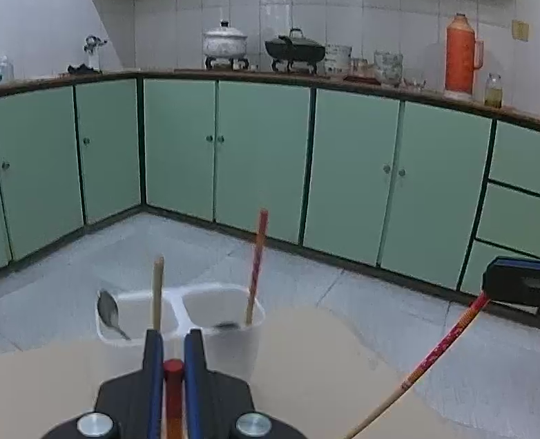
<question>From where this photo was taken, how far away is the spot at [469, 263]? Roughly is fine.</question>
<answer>158 centimeters</answer>
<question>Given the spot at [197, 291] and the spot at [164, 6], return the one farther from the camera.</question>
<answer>The spot at [164, 6]</answer>
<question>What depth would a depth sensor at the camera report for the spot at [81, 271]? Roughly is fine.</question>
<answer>163 centimeters</answer>
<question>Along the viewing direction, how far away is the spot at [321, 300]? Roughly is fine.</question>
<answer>161 centimeters</answer>
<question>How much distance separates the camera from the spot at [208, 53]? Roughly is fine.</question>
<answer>204 centimeters</answer>
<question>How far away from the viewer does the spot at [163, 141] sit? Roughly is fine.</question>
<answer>211 centimeters</answer>
